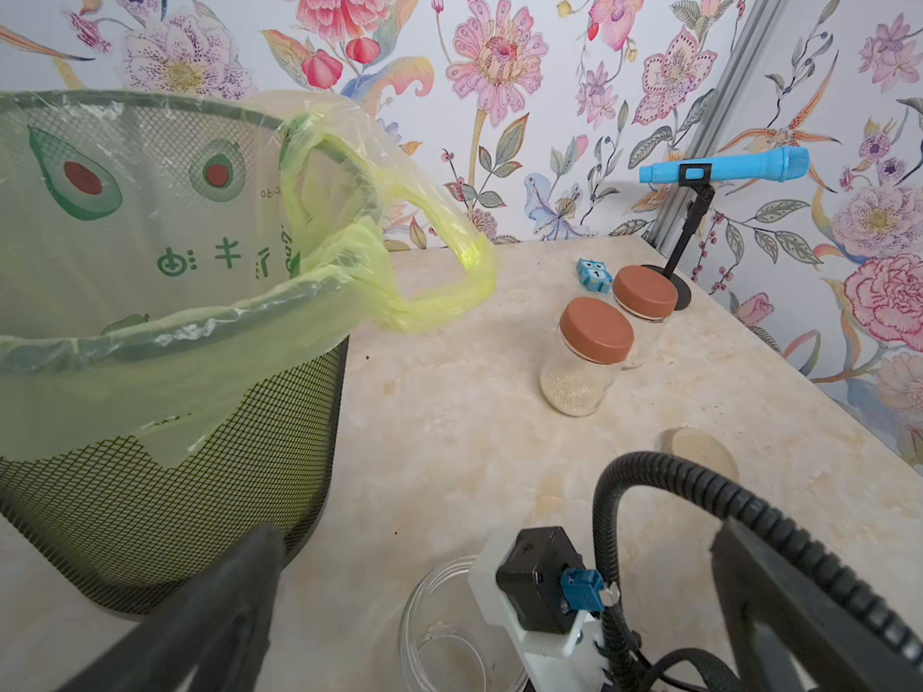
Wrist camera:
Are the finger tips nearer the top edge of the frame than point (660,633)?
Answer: yes
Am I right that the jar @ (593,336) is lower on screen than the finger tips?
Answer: no
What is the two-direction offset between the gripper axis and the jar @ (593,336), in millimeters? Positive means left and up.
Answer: (-100, -152)
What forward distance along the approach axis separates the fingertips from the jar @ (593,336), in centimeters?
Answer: 33.4
